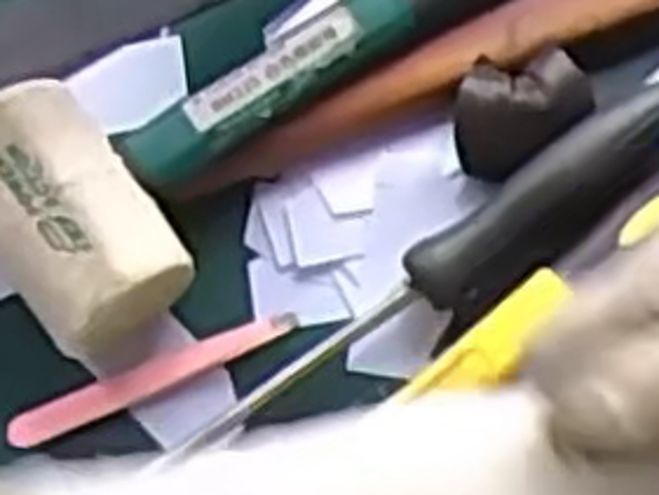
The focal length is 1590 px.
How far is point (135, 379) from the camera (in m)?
0.490
